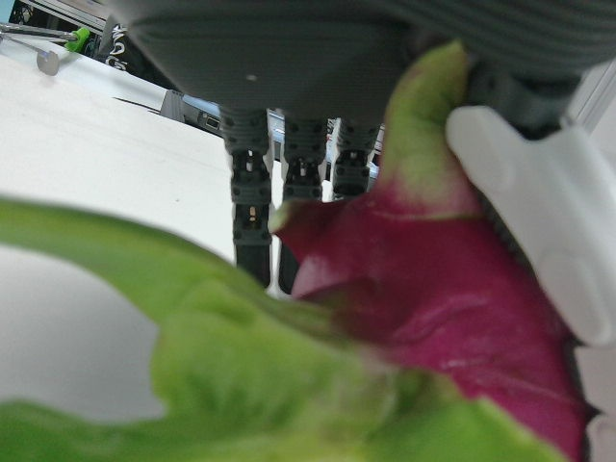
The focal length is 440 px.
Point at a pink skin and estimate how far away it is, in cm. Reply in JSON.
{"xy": [433, 291], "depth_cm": 8.9}
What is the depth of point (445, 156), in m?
0.09
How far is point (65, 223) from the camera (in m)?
0.10
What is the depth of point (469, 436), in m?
0.08
